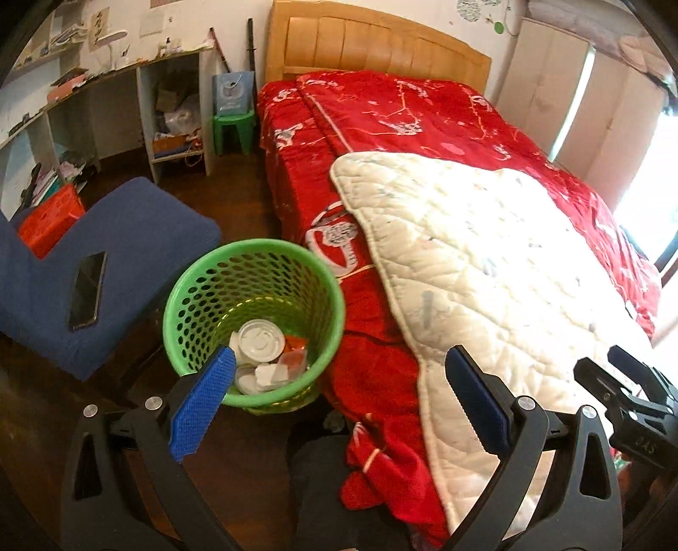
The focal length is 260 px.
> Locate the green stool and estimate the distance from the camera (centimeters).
(245, 130), 137.9 centimeters
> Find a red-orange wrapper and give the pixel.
(293, 345)
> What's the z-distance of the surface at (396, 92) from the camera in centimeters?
116.6
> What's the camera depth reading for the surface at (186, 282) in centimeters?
36.6
